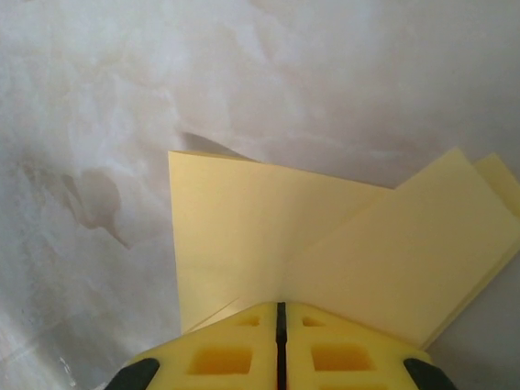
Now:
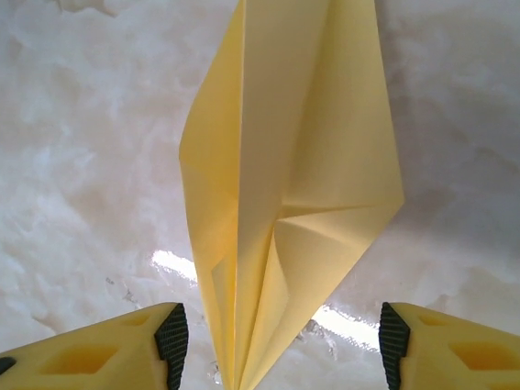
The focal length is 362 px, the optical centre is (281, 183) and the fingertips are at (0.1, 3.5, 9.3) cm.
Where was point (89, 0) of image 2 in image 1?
[100, 219]
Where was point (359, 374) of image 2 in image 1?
out of view
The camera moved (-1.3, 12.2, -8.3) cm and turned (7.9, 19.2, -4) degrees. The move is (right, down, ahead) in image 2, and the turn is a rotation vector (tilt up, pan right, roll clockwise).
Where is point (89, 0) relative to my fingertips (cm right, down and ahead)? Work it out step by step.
Same point in image 1: (100, 219)
Lens distortion: small
With the camera's turn undone = (100, 219) rotated by (-7.9, -19.2, 4) degrees = (-104, 267)
Shift in y = 267 − 0 = 267 px
Pixels from centre = 267 − 183 = 84 px
Depth = (focal length × move down − pixels from centre × move ahead) ÷ shift = (362 × 12.2 − 84 × (-8.3)) ÷ 267 = (4416.4 − (-697.2)) ÷ 267 = 5113.6 ÷ 267 = 19.2 cm
Right of the camera ≈ -10.3 cm
Down from the camera ≈ -9.9 cm
Offset = (right, down, depth) − fingertips = (-10.3, -9.9, 19.2) − (0.1, 3.5, 9.3) = (-10.4, -13.4, 9.9) cm
Is that point where the fingertips would close? no
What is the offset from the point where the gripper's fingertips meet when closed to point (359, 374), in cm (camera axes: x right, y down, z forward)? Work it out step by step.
Same point in image 1: out of view, so can't triangulate
Estimated depth ≈ 16.7 cm
Right of the camera = (x − centre x) × depth ÷ focal length = (359 − 281) × 16.7 ÷ 362 = 3.6 cm
Down from the camera = (y − centre y) × depth ÷ focal length = (374 − 183) × 16.7 ÷ 362 = 8.8 cm
Offset = (right, down, depth) − fingertips = (3.6, 8.8, 16.7) − (0.1, 3.5, 9.3) = (3.5, 5.3, 7.4) cm
Is that point where the fingertips would close? no
